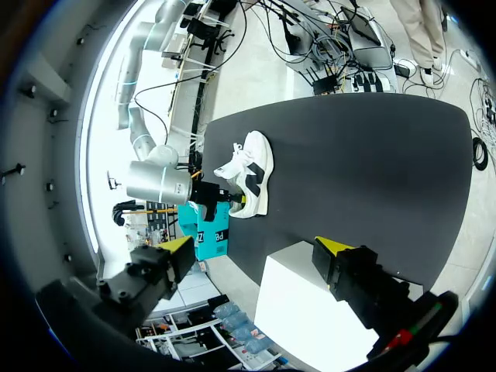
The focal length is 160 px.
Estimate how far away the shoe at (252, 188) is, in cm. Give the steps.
Real size: about 26.4 cm
Edges: (236, 142), (263, 216)
Size in pixels = sqrt((263 - 236)^2 + (216 - 142)^2) = 79 px
Depth = focal length * real size / size in pixels = 160 * 26.4 / 79 = 53.5 cm
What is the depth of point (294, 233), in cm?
45.1
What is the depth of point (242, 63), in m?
2.044
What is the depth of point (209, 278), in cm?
305.7
